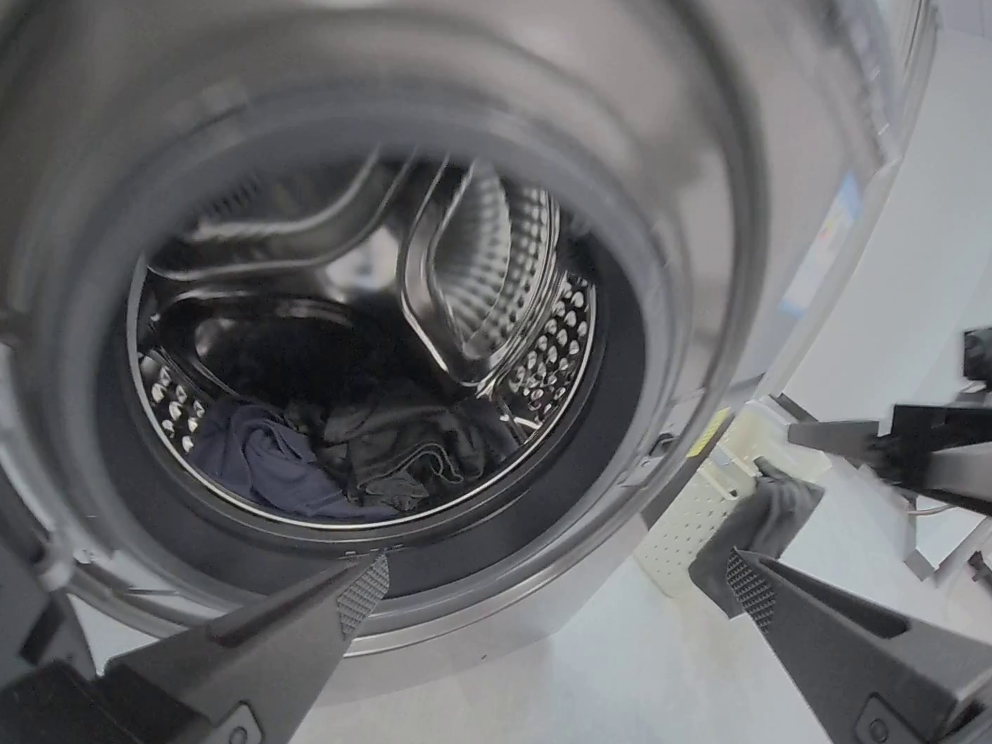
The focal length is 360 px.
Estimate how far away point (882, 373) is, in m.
1.617
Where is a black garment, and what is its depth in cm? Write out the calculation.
Position in the image: (398, 449)
Edge pixels: (391, 380), (423, 502)
Size in the image = √((423 - 391)² + (502 - 380)²) = 126 px
Actual size ≈ 11.8 cm
Distance = focal length × actual size / size in the image = 360 × 11.8 / 126 = 33.7 cm
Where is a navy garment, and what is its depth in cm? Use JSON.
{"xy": [249, 449], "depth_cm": 26.1}
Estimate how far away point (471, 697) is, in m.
0.413
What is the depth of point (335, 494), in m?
0.289
